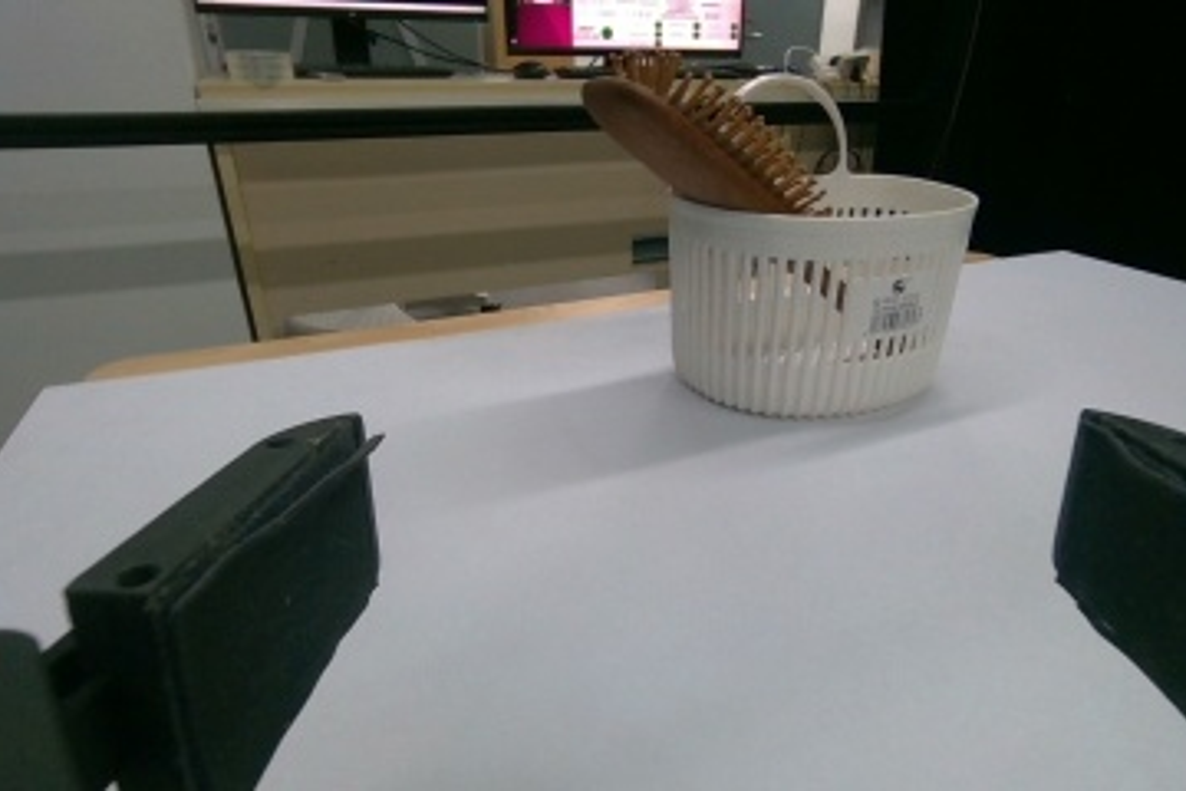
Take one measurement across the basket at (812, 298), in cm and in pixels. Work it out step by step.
True span ≈ 14.4 cm
Edge pixels: (668, 218), (953, 289)
Apparent span = √((953 - 668)² + (289 - 218)²) = 294 px
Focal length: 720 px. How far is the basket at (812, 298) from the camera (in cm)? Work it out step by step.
Depth = focal length × true span / apparent span = 720 × 14.4 / 294 = 35.3 cm
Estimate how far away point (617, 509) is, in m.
0.286
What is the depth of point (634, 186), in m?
1.587
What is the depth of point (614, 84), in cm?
29.3
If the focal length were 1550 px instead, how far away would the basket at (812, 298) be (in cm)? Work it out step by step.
Depth = focal length × true span / apparent span = 1550 × 14.4 / 294 = 75.9 cm
